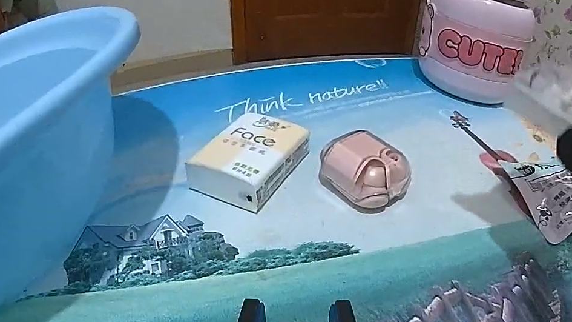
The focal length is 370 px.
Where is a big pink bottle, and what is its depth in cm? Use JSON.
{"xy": [480, 48], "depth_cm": 26.4}
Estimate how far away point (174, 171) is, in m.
0.226
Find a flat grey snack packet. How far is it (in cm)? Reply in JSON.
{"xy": [562, 199], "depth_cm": 20.3}
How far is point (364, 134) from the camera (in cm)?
20.9
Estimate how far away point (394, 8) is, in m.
1.524
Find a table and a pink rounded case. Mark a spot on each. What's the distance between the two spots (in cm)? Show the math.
Table: pixel (178, 290), depth ≈ 16.5 cm
Pink rounded case: pixel (367, 176), depth ≈ 19.2 cm
Difference across the image ≈ 10.7 cm
Depth difference = 19.2 - 16.5 = 2.7 cm
Distance = sqrt(difference across the image^2 + depth difference^2) = sqrt(10.7^2 + 2.7^2) = 11.0 cm
